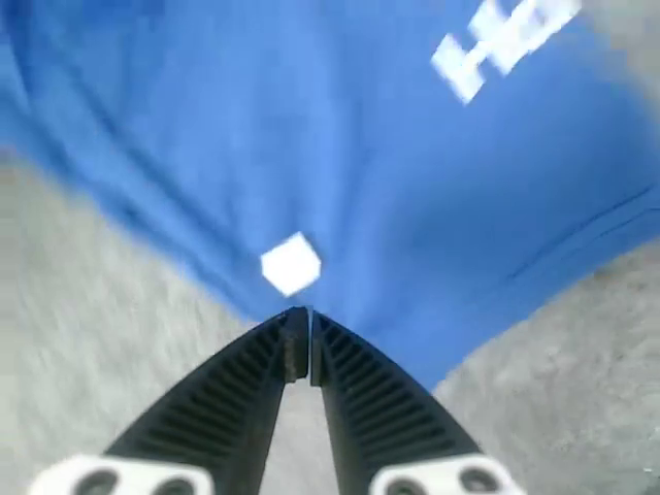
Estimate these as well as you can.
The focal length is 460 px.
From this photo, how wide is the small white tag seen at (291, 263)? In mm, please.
21 millimeters, roughly.
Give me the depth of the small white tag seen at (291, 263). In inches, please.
I'd say 7 inches.
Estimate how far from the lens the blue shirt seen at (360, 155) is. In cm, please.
Its depth is about 16 centimeters.
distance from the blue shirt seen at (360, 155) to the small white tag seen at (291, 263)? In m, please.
0.05 meters
